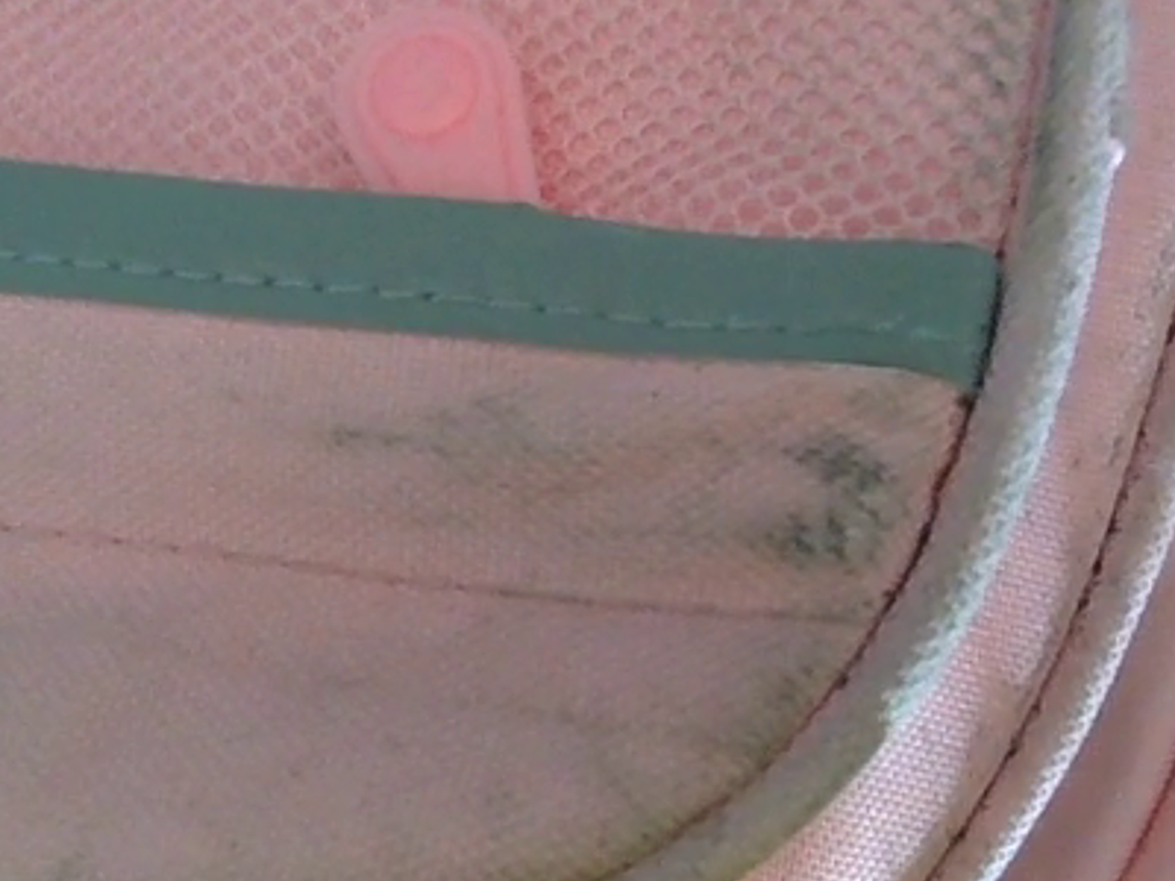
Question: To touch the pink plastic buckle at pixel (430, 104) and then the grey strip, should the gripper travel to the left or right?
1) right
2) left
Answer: 2

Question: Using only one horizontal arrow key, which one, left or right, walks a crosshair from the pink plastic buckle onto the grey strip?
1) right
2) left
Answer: 2

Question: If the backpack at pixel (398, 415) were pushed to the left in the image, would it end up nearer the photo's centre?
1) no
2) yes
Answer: 1

